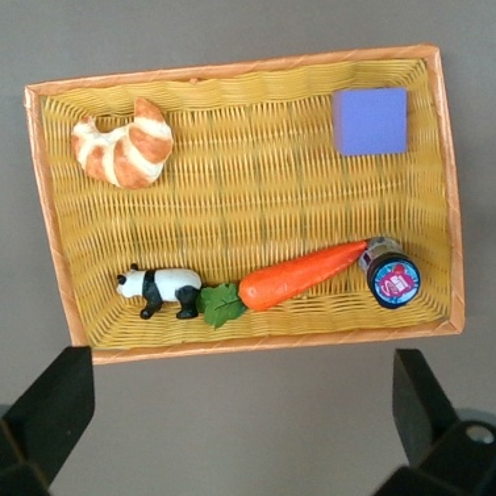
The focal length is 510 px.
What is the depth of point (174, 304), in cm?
56.0
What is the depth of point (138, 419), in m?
0.590
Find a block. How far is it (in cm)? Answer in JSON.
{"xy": [369, 115], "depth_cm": 47.4}
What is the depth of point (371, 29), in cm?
53.1
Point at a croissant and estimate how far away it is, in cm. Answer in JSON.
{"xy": [126, 157], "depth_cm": 49.7}
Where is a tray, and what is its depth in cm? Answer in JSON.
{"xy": [254, 192], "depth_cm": 54.9}
